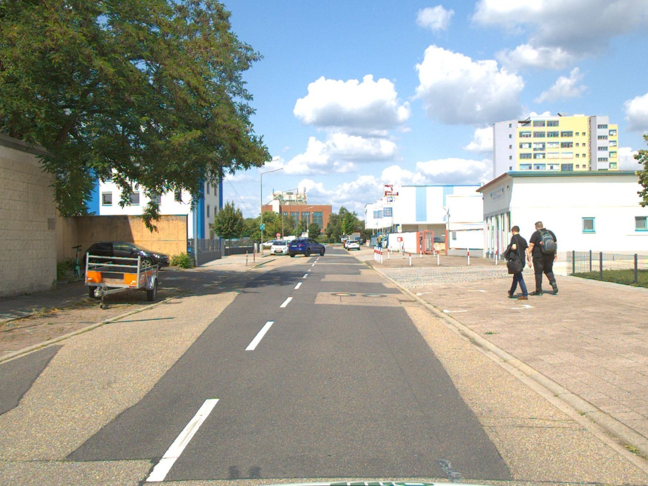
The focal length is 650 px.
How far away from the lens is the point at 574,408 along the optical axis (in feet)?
20.2

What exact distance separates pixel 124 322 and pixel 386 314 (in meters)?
5.62

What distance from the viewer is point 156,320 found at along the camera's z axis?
46.7 ft

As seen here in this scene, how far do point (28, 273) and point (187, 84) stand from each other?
661 cm

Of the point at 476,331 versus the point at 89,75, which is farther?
the point at 89,75

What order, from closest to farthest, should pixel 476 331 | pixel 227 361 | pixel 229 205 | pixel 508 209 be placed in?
pixel 227 361, pixel 476 331, pixel 508 209, pixel 229 205

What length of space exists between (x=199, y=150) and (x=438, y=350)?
12.6 meters

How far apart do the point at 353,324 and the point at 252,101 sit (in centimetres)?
1420

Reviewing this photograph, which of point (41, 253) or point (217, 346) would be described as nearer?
point (217, 346)

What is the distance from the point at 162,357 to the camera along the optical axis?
8836mm

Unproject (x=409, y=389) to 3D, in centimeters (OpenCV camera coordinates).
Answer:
(89, 146, 683)

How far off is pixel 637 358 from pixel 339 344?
13.3ft

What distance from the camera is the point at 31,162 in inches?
729

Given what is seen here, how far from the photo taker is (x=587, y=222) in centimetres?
3397

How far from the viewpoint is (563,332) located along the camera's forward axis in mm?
10753

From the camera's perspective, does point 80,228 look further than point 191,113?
Yes

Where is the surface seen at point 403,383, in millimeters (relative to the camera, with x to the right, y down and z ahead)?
(865, 1458, 7100)

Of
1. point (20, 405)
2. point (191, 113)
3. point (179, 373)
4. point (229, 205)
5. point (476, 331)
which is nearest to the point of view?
point (20, 405)

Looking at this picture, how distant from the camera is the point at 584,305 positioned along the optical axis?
14337 millimetres

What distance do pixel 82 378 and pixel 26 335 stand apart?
537cm

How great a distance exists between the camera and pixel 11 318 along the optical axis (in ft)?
46.6

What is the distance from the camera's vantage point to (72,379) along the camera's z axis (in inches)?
307

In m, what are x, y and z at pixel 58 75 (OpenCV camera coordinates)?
(-6.87, -4.11, 17.14)
